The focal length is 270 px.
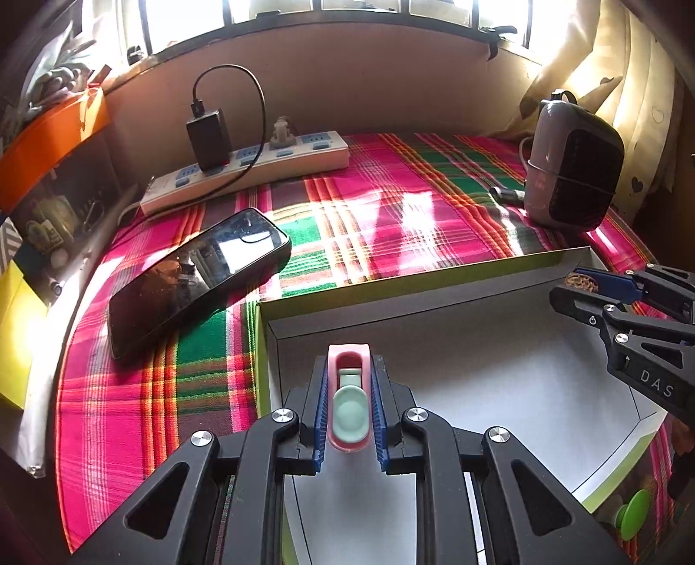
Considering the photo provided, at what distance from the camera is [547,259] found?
5.61 inches

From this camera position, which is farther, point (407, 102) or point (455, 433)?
point (407, 102)

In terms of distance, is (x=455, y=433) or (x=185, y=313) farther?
(x=185, y=313)

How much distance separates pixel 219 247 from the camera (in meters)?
0.19

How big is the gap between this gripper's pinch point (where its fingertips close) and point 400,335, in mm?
36

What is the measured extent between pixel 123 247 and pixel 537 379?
0.39m

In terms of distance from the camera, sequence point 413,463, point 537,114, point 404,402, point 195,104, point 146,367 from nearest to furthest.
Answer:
point 413,463
point 404,402
point 146,367
point 195,104
point 537,114

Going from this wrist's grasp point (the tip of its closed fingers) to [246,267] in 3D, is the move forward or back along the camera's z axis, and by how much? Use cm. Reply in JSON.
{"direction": "forward", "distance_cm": 4.1}

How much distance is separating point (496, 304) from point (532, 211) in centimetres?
13.1

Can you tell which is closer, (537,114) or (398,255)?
(398,255)

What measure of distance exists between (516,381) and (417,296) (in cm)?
7.7

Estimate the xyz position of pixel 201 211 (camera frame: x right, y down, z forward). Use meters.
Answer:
(-0.154, -0.088, 0.244)

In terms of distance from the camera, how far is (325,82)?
1.036 ft

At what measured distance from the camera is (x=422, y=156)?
30.4 centimetres

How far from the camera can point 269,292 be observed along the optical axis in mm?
170

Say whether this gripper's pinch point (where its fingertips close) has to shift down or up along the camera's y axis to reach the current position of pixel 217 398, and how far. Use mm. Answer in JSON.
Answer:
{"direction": "down", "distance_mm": 22}

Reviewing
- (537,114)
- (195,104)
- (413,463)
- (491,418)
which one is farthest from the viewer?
(537,114)

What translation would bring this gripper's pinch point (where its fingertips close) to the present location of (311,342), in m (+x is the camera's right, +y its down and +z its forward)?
(-0.020, -0.009, 0.015)

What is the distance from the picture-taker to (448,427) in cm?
6.9

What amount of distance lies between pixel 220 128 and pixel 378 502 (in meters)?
0.34

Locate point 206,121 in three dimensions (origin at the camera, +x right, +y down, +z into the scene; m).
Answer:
(-0.147, -0.182, 0.209)

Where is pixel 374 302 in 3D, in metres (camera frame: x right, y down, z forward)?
(0.014, 0.004, 0.140)

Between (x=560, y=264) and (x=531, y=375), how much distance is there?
3.48 inches

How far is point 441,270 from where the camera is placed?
130 mm

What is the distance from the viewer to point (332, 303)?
5.25 inches

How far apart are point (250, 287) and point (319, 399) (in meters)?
0.11

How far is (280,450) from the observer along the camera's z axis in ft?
0.21
